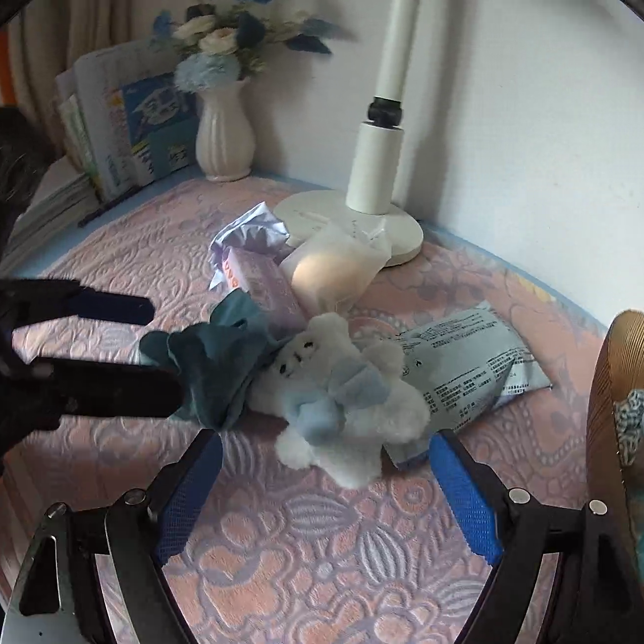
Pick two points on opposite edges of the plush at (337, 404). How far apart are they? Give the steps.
True span ≈ 8.8 cm
Edges: (281, 461), (398, 344)
Span in pixels = √((398 − 281)² + (461 − 344)²) = 165 px
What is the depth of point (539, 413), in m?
0.180
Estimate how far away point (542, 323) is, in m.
0.235
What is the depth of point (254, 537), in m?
0.135
